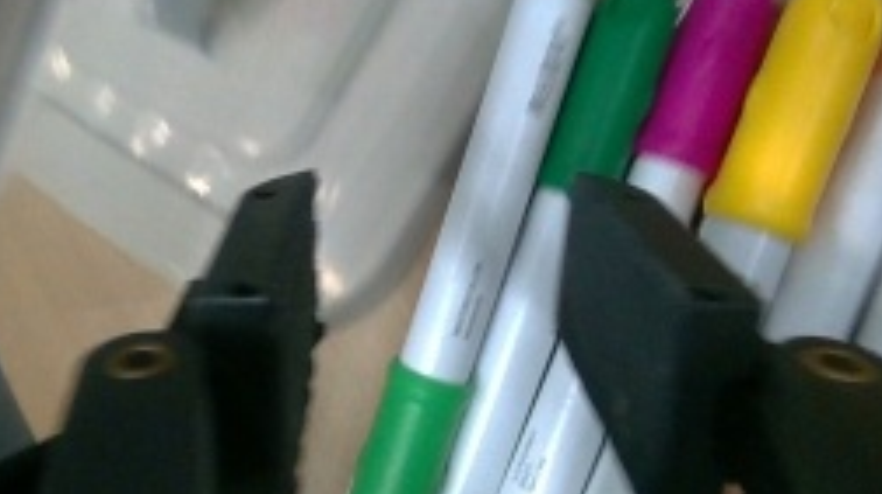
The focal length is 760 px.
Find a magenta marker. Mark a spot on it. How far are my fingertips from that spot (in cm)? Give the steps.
Where the fingertips would meet: pixel (426, 246), depth ~ 11.2 cm
Magenta marker: pixel (701, 82), depth ~ 14.8 cm
Ahead = object depth - fingertip depth = 14.8 - 11.2 = 3.6 cm
Right of the fingertips ~ 5.7 cm
Down from the fingertips ~ -3.0 cm
Distance = sqrt(ahead**2 + right**2 + down**2) = sqrt(3.6**2 + 5.7**2 + (-3.0)**2) = 7.4 cm
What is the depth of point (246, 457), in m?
0.080
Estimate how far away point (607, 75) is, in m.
0.150
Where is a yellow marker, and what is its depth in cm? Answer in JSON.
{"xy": [799, 99], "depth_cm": 14.0}
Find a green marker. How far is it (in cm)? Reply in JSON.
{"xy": [484, 257], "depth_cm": 14.9}
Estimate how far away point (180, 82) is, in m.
0.214
